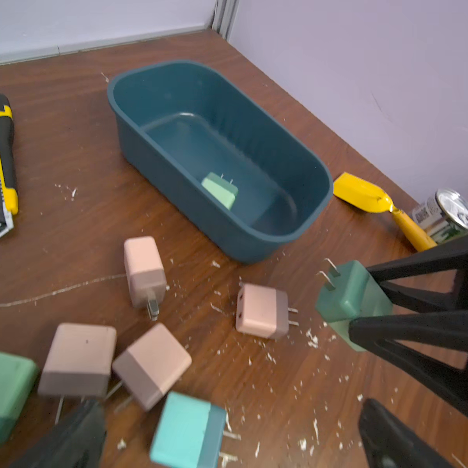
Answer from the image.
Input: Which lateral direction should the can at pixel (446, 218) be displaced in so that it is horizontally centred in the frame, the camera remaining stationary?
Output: left
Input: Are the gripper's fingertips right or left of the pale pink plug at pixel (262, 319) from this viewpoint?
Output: left
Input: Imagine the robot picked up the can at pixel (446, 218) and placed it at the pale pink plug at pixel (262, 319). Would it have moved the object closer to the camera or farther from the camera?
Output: closer
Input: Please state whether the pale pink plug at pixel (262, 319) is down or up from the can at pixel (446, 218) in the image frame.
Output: down
